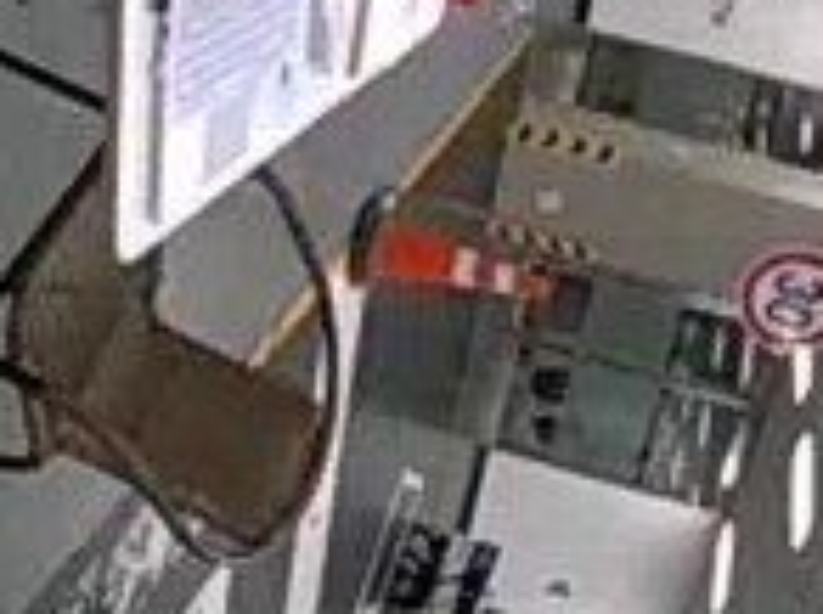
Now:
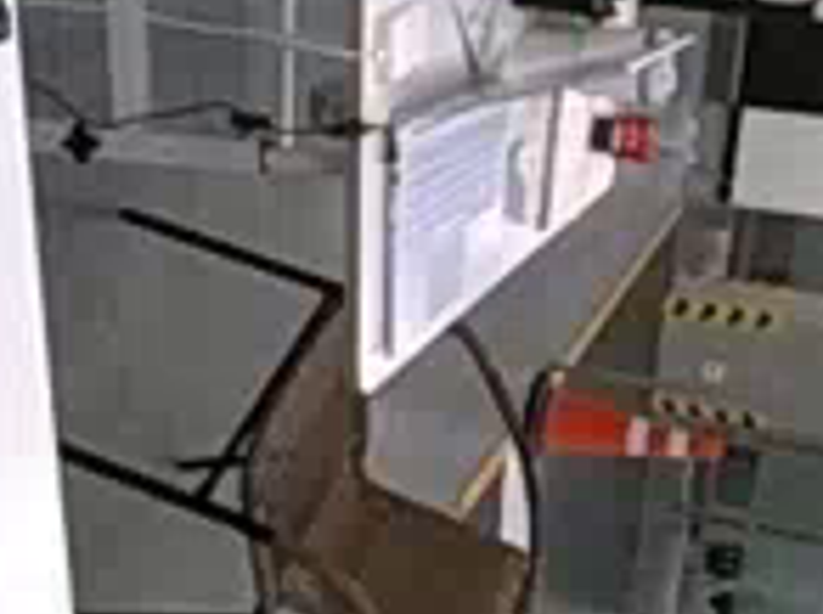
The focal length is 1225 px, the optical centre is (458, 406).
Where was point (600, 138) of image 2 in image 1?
out of view
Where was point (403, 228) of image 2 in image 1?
[174, 85]
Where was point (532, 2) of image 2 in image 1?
out of view
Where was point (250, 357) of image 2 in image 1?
[46, 172]
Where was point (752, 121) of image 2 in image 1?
out of view
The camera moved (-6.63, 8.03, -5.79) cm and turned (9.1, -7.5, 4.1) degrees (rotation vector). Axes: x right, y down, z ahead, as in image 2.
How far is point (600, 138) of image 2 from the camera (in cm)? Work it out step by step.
In image 1: out of view, so can't triangulate
Depth: about 201.8 cm
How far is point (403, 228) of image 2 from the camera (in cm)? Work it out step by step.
In image 1: (174, 85)
Lens distortion: small
With the camera's turn undone = (174, 85) rotated by (-9.1, 7.5, -4.1) degrees = (330, 305)
Parallax in y = 305 - 228 = 77 px
Pixels from centre = 305 - 406 = -101 px
Depth = (focal length * move down - pixels from centre * move ahead) / parallax = (1225 * 8.03 - (-101) * (-5.79)) / 77 = (9836.75 - 584.79) / 77 = 9251.96 / 77 = 120.2 cm
